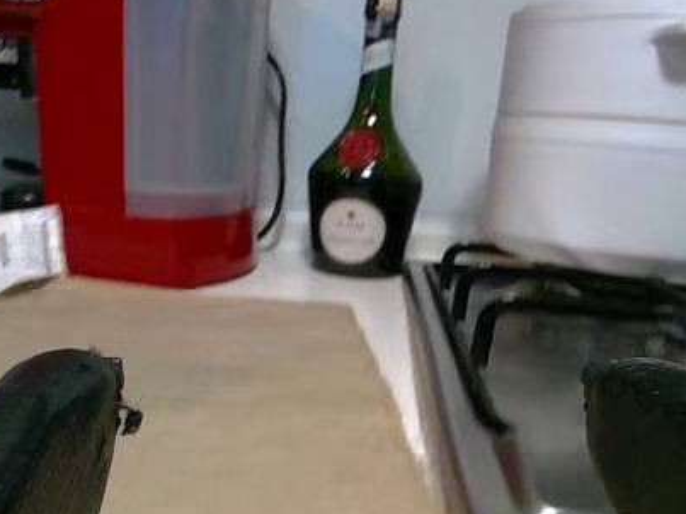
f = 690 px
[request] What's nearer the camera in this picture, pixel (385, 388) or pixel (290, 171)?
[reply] Pixel (385, 388)
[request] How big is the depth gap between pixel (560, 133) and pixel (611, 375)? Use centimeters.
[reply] 34.5 cm
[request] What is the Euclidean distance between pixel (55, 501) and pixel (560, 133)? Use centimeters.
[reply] 41.8 cm
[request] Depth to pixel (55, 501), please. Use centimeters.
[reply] 7.1 cm
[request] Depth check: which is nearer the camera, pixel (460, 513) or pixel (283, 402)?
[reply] Pixel (460, 513)
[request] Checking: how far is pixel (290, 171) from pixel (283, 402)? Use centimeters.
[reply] 38.8 cm
